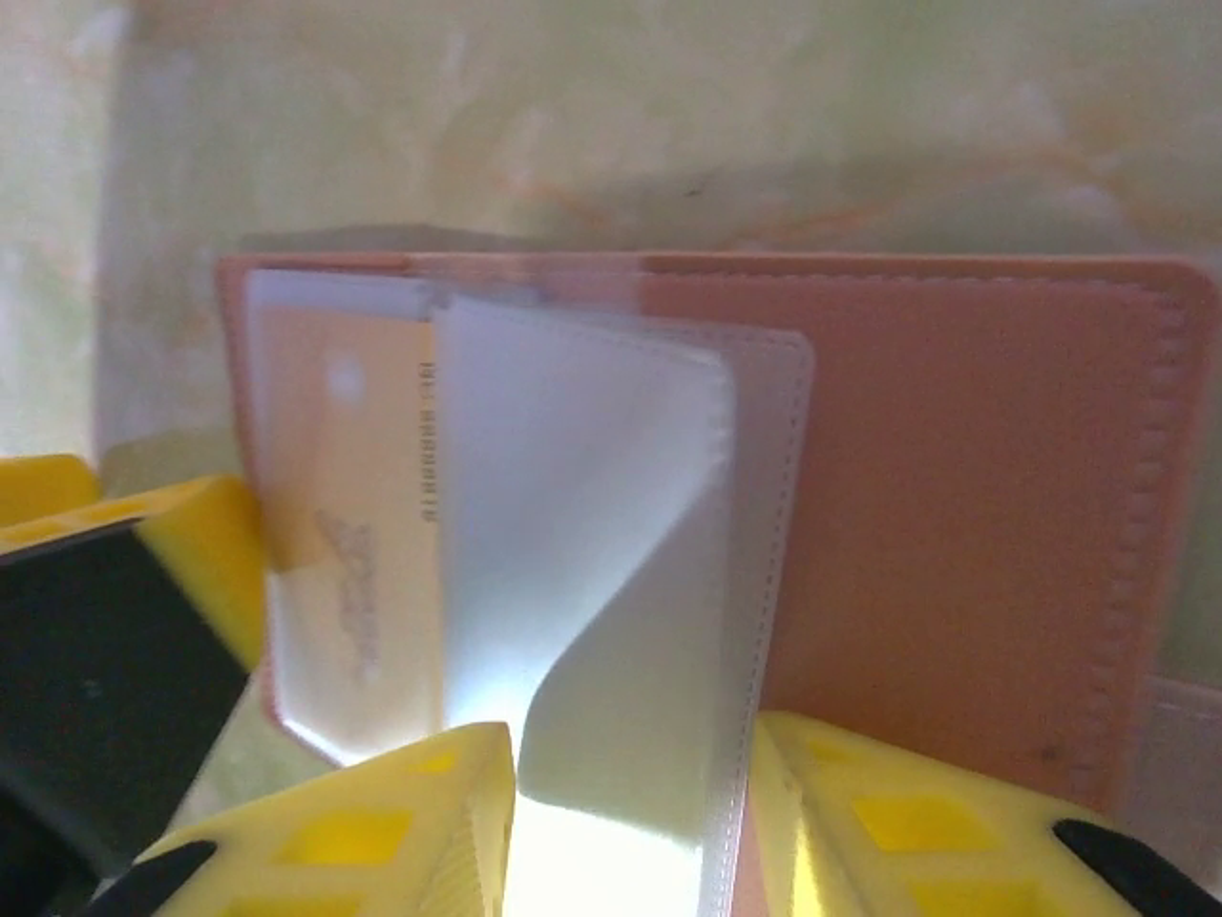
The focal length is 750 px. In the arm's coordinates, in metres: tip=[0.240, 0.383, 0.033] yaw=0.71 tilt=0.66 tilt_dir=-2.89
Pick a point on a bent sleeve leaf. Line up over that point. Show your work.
Bent sleeve leaf: pixel (611, 575)
Where the gripper would land: (667, 721)
Error right in the image ≈ -0.009 m
Error up in the image ≈ 0.019 m
Image right, in the arm's axes = (cos(yaw), sin(yaw)) = (cos(0.71), sin(0.71)) = (0.758, 0.652)
Image up, in the arm's axes = (-sin(yaw), cos(yaw)) = (-0.652, 0.758)
Move = error right × image right + error up × image up = -0.009 × (0.758, 0.652) + 0.019 × (-0.652, 0.758) = (-0.019, 0.009) m
Goal = tip + move = (0.240, 0.383) + (-0.019, 0.009) = (0.221, 0.392) m
Distance to move = √((-0.019)² + 0.009²) = 0.021 m
Lined up before the move (within 0.02 m)? 0.021 ≥ 0.02, so no
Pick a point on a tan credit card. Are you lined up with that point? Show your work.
Tan credit card: pixel (346, 518)
Where the gripper would land: (667, 721)
Error right in the image ≈ -0.068 m
Error up in the image ≈ 0.020 m
Image right, in the arm's axes = (cos(yaw), sin(yaw)) = (cos(0.71), sin(0.71)) = (0.758, 0.652)
Image up, in the arm's axes = (-sin(yaw), cos(yaw)) = (-0.652, 0.758)
Move = error right × image right + error up × image up = -0.068 × (0.758, 0.652) + 0.020 × (-0.652, 0.758) = (-0.065, -0.029) m
Goal = tip + move = (0.240, 0.383) + (-0.065, -0.029) = (0.175, 0.354) m
Distance to move = √((-0.065)² + (-0.029)²) = 0.071 m
Lined up (within 0.02 m)? 0.071 ≥ 0.02, so no
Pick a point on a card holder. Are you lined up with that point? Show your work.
Card holder: pixel (955, 497)
Where the gripper would land: (667, 721)
Error right in the image ≈ 0.034 m
Error up in the image ≈ 0.033 m
Image right, in the arm's axes = (cos(yaw), sin(yaw)) = (cos(0.71), sin(0.71)) = (0.758, 0.652)
Image up, in the arm's axes = (-sin(yaw), cos(yaw)) = (-0.652, 0.758)
Move = error right × image right + error up × image up = 0.034 × (0.758, 0.652) + 0.033 × (-0.652, 0.758) = (0.004, 0.047) m
Goal = tip + move = (0.240, 0.383) + (0.004, 0.047) = (0.244, 0.430) m
Distance to move = √(0.004² + 0.047²) = 0.047 m
Lined up (within 0.02 m)? 0.047 ≥ 0.02, so no
